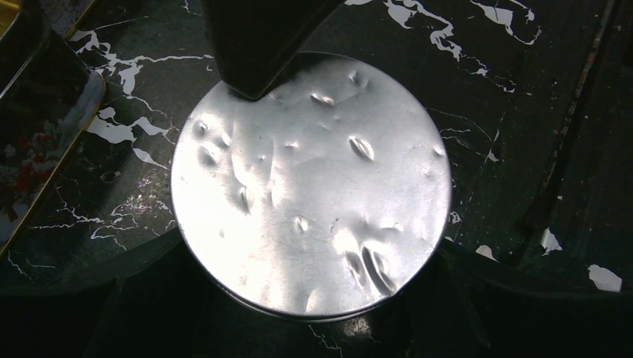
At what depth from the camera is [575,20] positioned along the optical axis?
0.203 meters

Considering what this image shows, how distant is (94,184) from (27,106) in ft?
0.139

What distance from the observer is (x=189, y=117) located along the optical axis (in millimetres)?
97

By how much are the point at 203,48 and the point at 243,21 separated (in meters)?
0.120

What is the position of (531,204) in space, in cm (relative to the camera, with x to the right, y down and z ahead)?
(11.5, 1.2, 16.6)

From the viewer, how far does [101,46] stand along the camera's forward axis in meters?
0.181

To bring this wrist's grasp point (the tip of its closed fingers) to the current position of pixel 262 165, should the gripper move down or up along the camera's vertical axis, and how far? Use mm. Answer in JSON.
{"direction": "up", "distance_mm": 22}

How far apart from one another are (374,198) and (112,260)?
71mm

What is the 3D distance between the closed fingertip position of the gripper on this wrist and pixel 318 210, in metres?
0.063

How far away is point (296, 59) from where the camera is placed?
10.5 cm

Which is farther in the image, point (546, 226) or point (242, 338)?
point (546, 226)

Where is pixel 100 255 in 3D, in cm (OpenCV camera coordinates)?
(-9.6, 3.3, 14.6)

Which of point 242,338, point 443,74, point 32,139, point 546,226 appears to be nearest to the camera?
point 242,338

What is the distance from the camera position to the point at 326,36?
18.8 centimetres

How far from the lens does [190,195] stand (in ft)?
0.289

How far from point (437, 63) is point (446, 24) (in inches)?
1.18

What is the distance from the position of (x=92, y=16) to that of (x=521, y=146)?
10.10 inches

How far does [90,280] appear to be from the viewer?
0.227 feet

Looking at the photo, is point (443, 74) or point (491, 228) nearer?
point (491, 228)

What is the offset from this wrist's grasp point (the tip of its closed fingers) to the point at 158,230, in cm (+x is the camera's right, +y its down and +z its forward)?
(-6.9, 0.5, 0.1)

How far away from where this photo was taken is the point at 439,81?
0.181 m

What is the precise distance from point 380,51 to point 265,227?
5.63 inches

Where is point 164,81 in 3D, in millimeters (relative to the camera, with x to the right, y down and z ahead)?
(-80, -55, 175)

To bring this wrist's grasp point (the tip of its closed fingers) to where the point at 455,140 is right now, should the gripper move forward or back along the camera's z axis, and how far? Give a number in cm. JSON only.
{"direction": "forward", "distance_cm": 2.1}

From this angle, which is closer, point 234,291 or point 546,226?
point 234,291

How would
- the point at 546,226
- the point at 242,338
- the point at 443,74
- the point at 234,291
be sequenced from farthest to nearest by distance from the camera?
the point at 443,74
the point at 546,226
the point at 242,338
the point at 234,291

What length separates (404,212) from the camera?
0.088 meters
